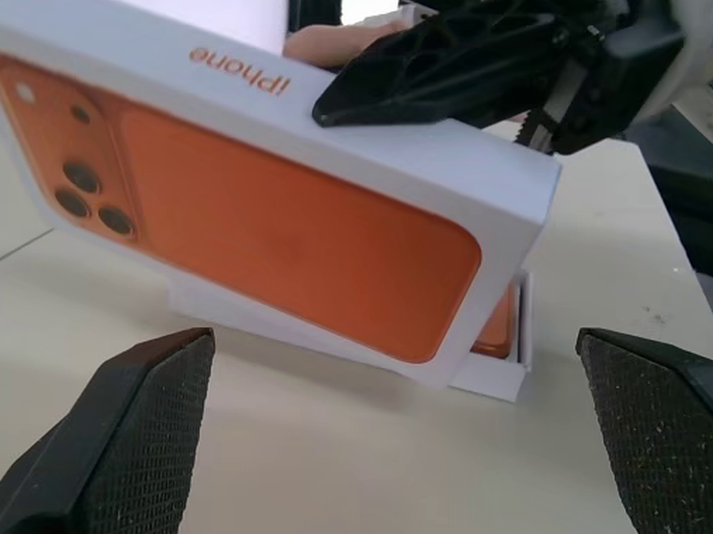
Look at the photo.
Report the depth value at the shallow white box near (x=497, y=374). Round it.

Around 0.24 m

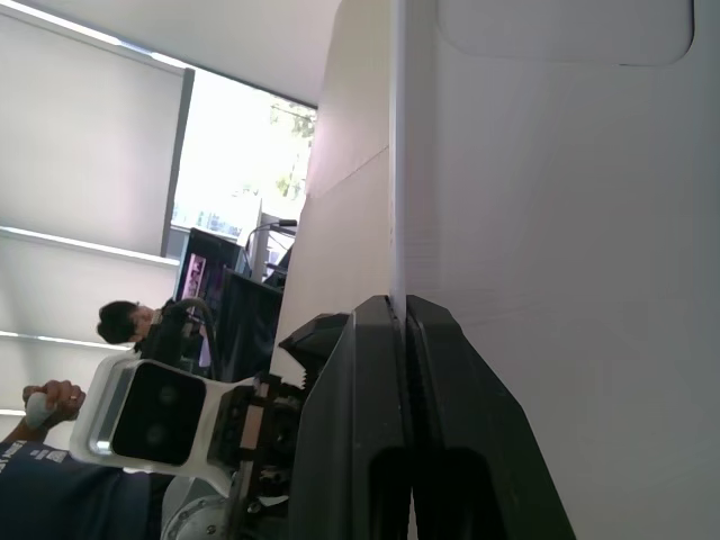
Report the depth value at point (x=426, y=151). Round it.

Around 0.11 m

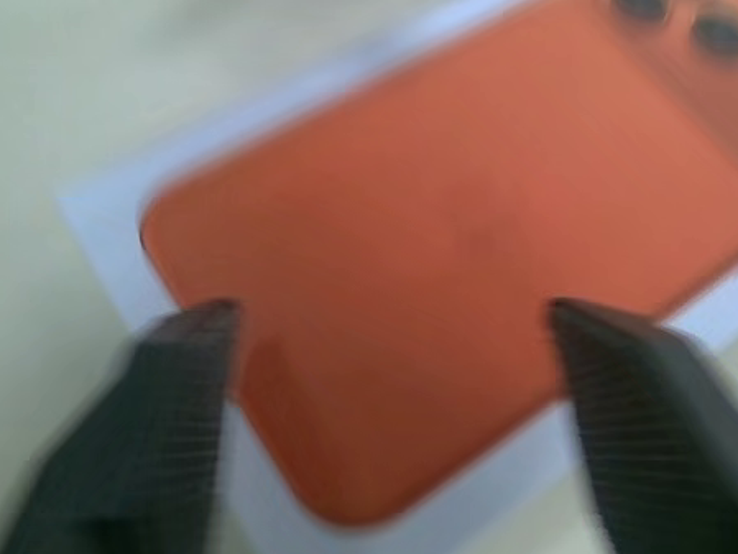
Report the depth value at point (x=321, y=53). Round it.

Around 0.17 m

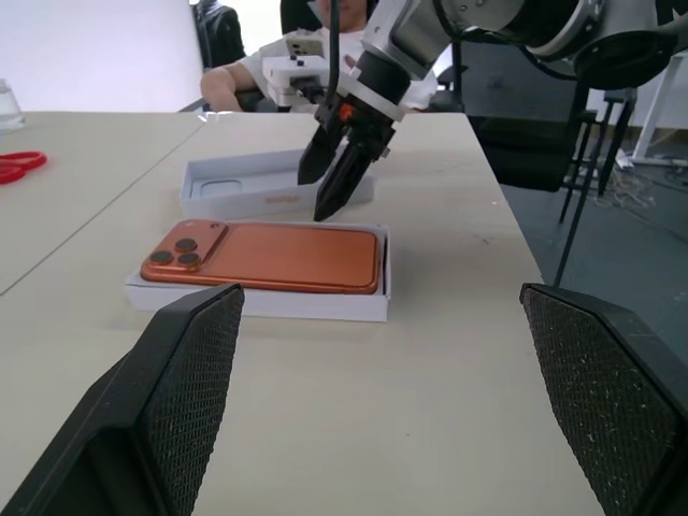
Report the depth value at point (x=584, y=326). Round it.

Around 0.08 m

